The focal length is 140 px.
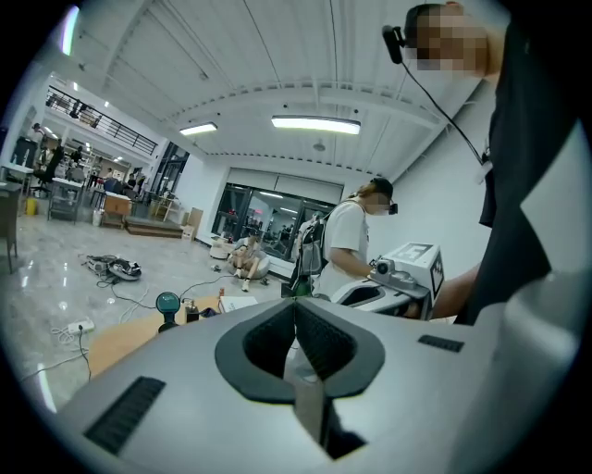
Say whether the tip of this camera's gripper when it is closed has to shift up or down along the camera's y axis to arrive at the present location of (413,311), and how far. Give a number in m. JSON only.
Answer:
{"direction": "down", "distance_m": 0.048}

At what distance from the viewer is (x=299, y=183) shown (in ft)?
11.517

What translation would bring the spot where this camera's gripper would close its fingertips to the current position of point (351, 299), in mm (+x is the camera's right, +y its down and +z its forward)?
(76, 44, 75)

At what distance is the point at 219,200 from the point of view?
3.957 m

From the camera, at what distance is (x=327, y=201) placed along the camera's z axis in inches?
131.18

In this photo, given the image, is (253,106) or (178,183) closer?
(253,106)

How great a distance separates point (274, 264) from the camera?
3.184 m

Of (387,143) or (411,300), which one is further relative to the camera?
(387,143)

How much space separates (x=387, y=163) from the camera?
2.256m

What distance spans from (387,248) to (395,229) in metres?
0.405

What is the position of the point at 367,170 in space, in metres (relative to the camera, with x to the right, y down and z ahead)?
(1.639, -1.407, 2.774)

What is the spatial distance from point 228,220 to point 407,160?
14.683 ft

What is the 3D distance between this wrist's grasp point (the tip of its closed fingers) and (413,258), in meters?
0.176

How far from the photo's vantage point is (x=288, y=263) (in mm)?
3133

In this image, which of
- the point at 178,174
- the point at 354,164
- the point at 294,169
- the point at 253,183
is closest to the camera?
the point at 354,164

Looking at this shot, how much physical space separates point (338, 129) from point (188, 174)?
5.169 m

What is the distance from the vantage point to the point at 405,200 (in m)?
1.996

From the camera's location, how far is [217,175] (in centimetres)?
381.7

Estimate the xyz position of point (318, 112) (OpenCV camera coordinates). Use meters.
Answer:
(0.351, -1.771, 1.651)

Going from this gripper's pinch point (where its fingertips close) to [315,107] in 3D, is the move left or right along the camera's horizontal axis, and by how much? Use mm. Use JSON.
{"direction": "right", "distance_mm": 293}

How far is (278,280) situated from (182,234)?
3.055 m

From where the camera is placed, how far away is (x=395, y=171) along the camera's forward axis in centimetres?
228.7

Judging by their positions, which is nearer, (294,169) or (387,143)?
(387,143)

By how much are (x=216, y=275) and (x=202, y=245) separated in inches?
72.21

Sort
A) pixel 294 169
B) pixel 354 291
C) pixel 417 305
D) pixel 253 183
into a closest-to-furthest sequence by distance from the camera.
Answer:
1. pixel 417 305
2. pixel 354 291
3. pixel 294 169
4. pixel 253 183

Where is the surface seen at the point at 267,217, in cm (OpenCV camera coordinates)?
(-74.0, -44.9, 378.1)

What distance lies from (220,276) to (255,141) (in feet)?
9.726
